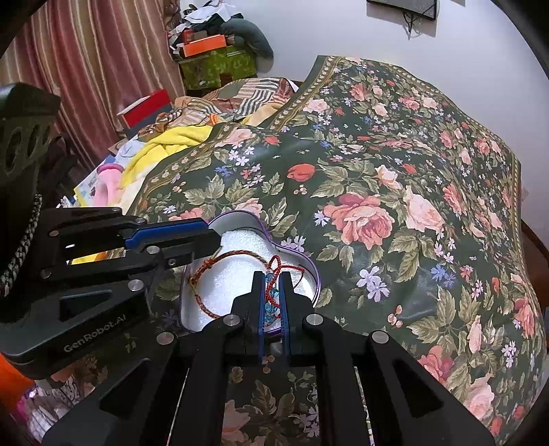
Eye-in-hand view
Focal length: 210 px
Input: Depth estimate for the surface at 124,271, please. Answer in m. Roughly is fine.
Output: Looks like 0.08 metres.
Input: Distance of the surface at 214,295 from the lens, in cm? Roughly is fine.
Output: 14 centimetres.
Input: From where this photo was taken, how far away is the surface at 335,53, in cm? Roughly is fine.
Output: Maybe 97 centimetres.
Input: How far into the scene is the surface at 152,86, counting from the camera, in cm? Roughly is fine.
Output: Estimated at 121 centimetres.
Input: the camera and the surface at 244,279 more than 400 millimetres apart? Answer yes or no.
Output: No.
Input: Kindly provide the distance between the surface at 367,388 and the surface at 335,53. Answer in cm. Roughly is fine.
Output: The distance is about 155 centimetres.
